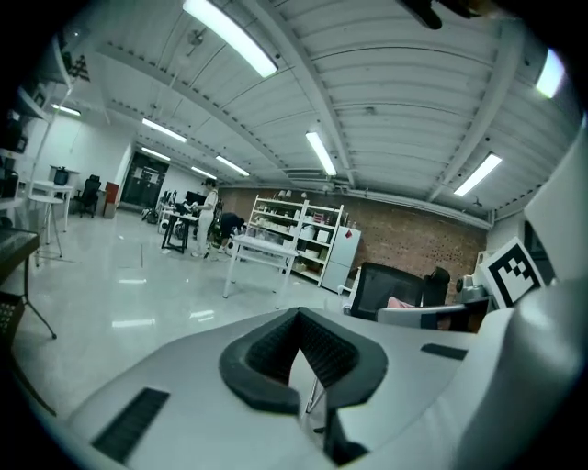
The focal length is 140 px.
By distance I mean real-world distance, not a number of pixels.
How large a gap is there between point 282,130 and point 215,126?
5.301ft

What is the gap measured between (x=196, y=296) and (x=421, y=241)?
169.26 inches

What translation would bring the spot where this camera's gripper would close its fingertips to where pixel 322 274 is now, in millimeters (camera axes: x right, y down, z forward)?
(590, 779, 2952)

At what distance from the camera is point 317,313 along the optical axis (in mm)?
100

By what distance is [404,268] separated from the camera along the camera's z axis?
2.694 metres

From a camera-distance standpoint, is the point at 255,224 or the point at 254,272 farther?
the point at 255,224

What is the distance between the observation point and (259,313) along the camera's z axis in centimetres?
150.0

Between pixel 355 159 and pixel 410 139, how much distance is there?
116.5 cm

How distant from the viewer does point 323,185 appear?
346.6cm

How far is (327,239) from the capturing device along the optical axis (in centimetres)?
317.1

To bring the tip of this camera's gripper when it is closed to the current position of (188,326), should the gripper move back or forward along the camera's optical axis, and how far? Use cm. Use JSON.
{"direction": "forward", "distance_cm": 78.9}

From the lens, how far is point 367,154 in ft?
7.224

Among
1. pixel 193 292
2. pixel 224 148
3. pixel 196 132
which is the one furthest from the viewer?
pixel 224 148

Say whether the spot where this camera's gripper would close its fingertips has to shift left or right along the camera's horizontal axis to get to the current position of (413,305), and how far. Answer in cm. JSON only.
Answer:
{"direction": "right", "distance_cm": 78.5}

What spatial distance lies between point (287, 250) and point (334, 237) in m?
1.594

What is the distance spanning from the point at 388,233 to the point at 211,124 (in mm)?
4809

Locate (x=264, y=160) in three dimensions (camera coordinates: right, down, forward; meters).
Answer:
(-0.887, -2.210, 3.554)

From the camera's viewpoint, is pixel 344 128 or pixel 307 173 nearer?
pixel 344 128

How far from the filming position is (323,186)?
3.421 meters

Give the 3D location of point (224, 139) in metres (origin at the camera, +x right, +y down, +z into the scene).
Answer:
(-1.790, -2.514, 2.833)

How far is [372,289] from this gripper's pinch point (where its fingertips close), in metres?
0.919

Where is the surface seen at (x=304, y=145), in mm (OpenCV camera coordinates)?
(184, -1932, 2558)

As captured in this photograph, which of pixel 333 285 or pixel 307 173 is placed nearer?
pixel 333 285

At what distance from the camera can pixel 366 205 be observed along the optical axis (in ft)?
10.870

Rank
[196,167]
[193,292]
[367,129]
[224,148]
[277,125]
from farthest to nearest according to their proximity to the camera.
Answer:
[196,167] > [224,148] > [277,125] > [367,129] > [193,292]

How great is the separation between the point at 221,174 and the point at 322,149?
4.763 meters

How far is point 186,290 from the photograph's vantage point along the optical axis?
1.366m
